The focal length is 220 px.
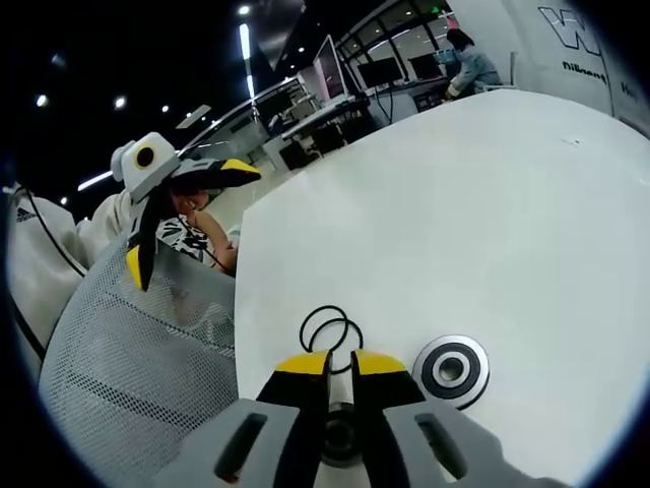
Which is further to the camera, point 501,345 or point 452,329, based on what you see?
point 452,329

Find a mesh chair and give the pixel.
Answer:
[132, 376]

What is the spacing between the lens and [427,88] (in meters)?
1.398

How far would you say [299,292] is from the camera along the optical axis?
0.204 meters

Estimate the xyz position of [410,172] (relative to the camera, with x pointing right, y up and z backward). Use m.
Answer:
(0.108, 0.109, -0.277)

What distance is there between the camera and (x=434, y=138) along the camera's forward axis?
0.337 meters

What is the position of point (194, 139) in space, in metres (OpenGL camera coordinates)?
(-3.451, 2.708, -3.963)

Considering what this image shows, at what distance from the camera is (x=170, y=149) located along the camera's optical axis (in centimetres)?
17.8

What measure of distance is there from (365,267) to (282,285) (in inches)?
3.63

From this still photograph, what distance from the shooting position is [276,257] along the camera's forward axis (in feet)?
0.883

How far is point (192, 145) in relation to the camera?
13.234ft

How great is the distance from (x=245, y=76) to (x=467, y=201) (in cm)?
496.5

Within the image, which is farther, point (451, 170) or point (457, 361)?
point (451, 170)

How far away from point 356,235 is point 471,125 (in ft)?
1.209

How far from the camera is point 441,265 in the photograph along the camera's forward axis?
0.152 metres

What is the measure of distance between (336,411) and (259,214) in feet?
1.347

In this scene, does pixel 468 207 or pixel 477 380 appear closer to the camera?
pixel 477 380

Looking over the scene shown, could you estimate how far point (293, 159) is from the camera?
351.1 centimetres
